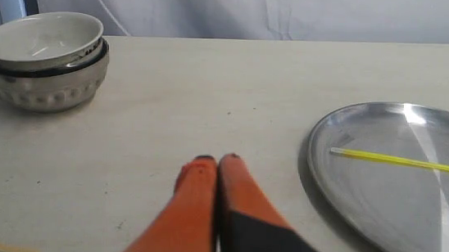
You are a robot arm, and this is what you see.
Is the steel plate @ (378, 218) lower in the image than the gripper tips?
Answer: yes
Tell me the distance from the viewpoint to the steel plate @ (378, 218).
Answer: about 36.9 centimeters
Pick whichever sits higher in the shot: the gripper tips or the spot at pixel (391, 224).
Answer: the gripper tips
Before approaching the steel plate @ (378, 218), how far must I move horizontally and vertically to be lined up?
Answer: 14.8 centimeters right, 17.8 centimeters down
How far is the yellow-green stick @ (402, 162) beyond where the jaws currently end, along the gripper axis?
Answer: about 27.8 centimeters
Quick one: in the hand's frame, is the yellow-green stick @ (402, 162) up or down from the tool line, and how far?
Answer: 16.9 centimeters down
